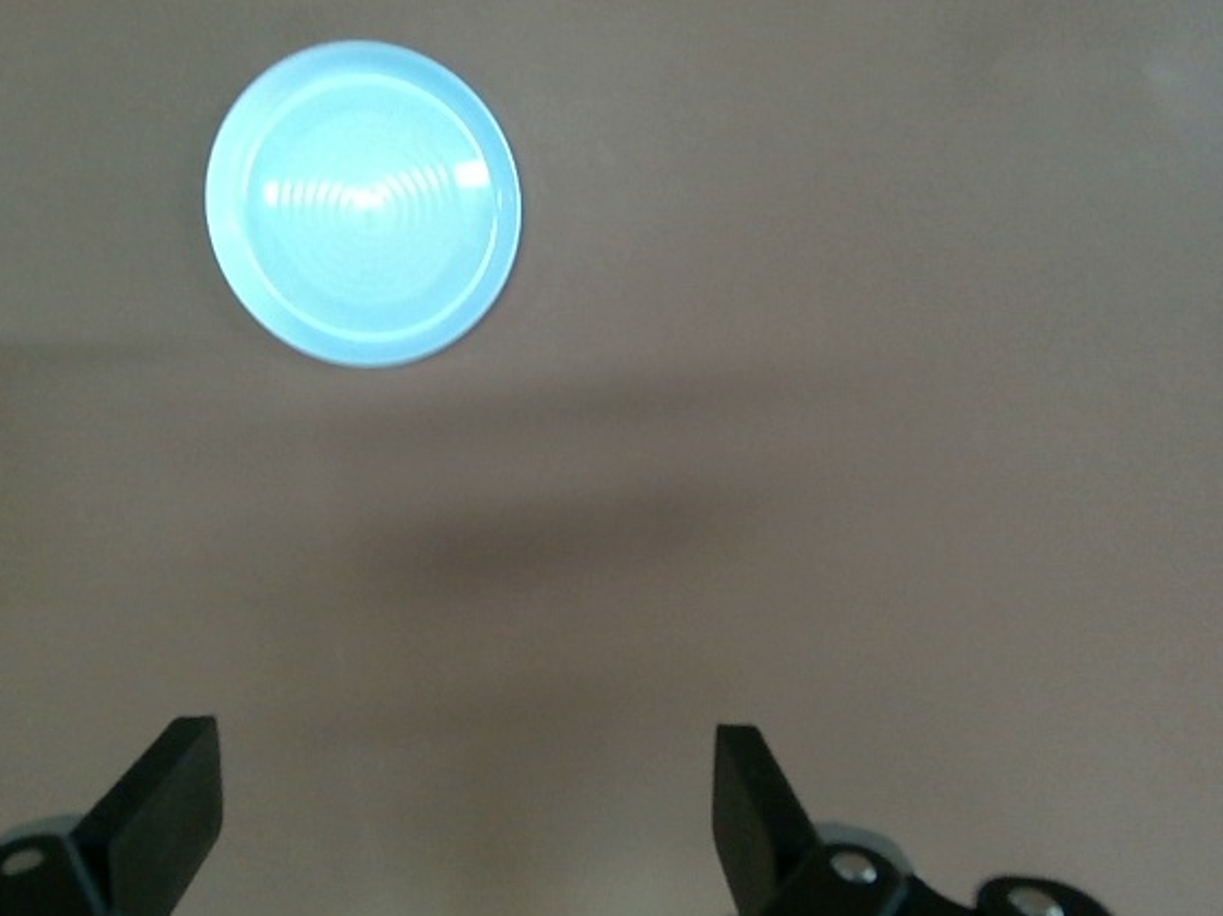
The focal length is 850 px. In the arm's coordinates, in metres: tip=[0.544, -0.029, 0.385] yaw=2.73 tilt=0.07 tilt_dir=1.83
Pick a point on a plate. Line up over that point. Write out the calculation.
Plate: pixel (362, 184)
Spot straight below the gripper: (482, 429)
Gap right in the image ≈ -0.069 m
Gap up in the image ≈ 0.152 m
Image right, in the arm's axes = (cos(yaw), sin(yaw)) = (cos(2.73), sin(2.73)) = (-0.916, 0.400)
Image up, in the arm's axes = (-sin(yaw), cos(yaw)) = (-0.400, -0.916)
Move = gap right · image right + gap up · image up = -0.069 · (-0.916, 0.400) + 0.152 · (-0.400, -0.916) = (0.002, -0.167) m
Goal = tip + move = (0.544, -0.029) + (0.002, -0.167) = (0.546, -0.196) m
Length of the move = √(0.002² + (-0.167)²) = 0.167 m
Lined up already (within 0.02 m)? 0.167 ≥ 0.02, so no
